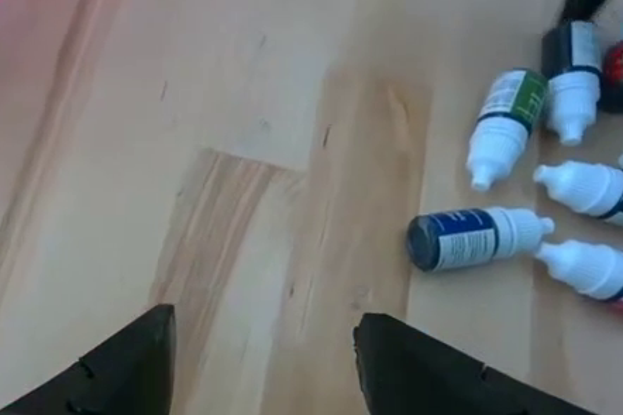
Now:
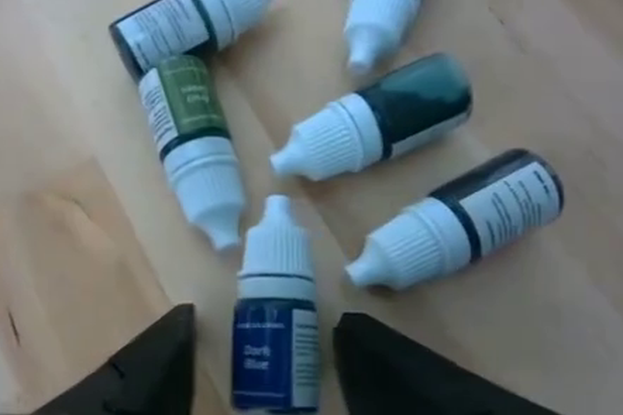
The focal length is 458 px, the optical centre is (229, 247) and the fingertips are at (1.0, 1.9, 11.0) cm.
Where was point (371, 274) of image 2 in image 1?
[551, 256]
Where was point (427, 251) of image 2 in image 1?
[591, 274]
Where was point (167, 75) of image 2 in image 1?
[529, 80]
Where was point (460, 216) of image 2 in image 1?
out of view
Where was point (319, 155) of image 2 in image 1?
[568, 186]
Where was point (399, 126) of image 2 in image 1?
out of view
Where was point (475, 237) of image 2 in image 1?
out of view
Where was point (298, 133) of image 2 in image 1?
[570, 165]
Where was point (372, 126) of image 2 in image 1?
[617, 194]
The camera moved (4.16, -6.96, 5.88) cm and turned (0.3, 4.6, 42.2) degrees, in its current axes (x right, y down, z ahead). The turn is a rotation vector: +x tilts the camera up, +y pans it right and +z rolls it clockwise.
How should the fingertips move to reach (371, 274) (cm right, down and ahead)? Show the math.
Match in image 1: (551, 256)
Lens distortion: small
Corrected for the turn = (551, 256) rotated by (-0.3, -4.6, -42.2) degrees = (430, 62)
Disparity in y = 62 - 274 = -212 px
Pixels from centre = 62 - 247 = -185 px
Depth = (focal length * move down - pixels from centre * move ahead) / disparity = (458 * (-6.96) - (-185) * 5.88) / (-212) = (-3187.68 - (-1087.8)) / (-212) = -2099.88 / (-212) = 9.9 cm
Right of the camera = (x - centre x) * depth / focal length = (371 - 229) * 9.9 / 458 = 3.1 cm
Down from the camera = (y - centre y) * depth / focal length = (274 - 247) * 9.9 / 458 = 0.6 cm
Offset = (right, down, depth) - fingertips = (3.1, 0.6, 9.9) - (1.0, 1.9, 11.0) = (2.1, -1.3, -1.1) cm
If I closed now, would that point be between the fingertips? maybe
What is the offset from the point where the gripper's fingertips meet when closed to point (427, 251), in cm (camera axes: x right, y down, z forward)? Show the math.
Match in image 1: (591, 274)
Lens distortion: small
Corrected for the turn = (591, 274) rotated by (-0.3, -4.6, -42.2) degrees = (468, 51)
Disparity in y = 51 - 251 = -200 px
Pixels from centre = 51 - 247 = -196 px
Depth = (focal length * move down - pixels from centre * move ahead) / disparity = (458 * (-6.96) - (-196) * 5.88) / (-200) = (-3187.68 - (-1152.48)) / (-200) = -2035.2 / (-200) = 10.2 cm
Right of the camera = (x - centre x) * depth / focal length = (427 - 229) * 10.2 / 458 = 4.4 cm
Down from the camera = (y - centre y) * depth / focal length = (251 - 247) * 10.2 / 458 = 0.1 cm
Offset = (right, down, depth) - fingertips = (4.4, 0.1, 10.2) - (1.0, 1.9, 11.0) = (3.4, -1.8, -0.8) cm
If I closed now, would that point be between the fingertips? no
